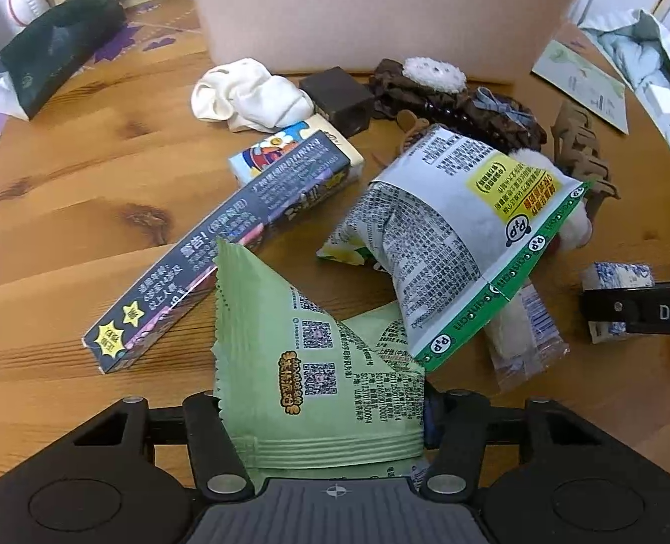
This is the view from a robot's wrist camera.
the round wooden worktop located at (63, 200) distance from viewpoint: 212 millimetres
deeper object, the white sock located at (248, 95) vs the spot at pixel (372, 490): the white sock located at (248, 95)
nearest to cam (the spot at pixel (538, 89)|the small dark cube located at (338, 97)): the small dark cube located at (338, 97)
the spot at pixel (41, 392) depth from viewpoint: 154 millimetres
